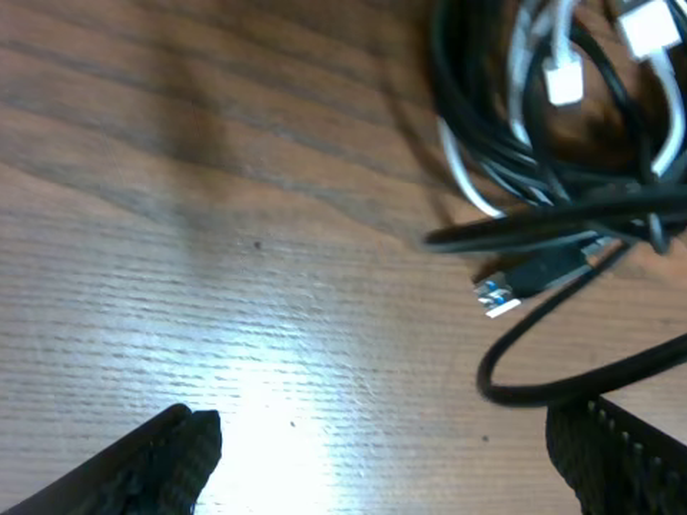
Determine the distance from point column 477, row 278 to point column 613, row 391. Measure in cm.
Approx. 9 centimeters.
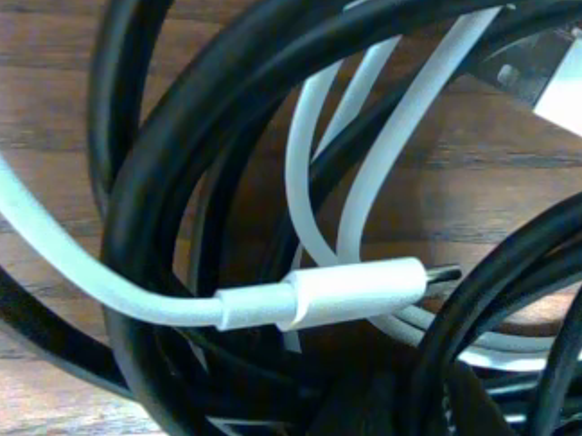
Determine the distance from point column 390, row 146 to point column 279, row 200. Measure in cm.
Approx. 2 centimeters.
